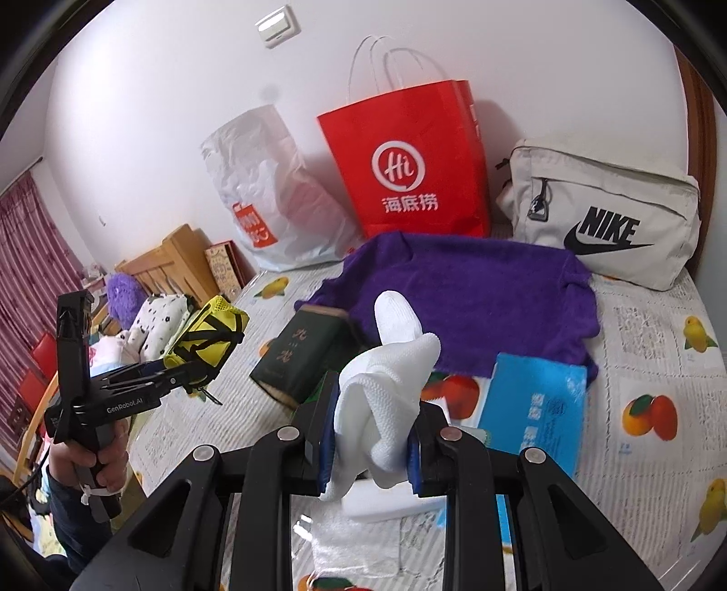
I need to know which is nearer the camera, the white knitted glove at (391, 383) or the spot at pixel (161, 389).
the white knitted glove at (391, 383)
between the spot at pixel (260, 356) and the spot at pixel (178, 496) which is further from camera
the spot at pixel (260, 356)
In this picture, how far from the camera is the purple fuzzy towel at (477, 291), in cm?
~36.1 centimeters
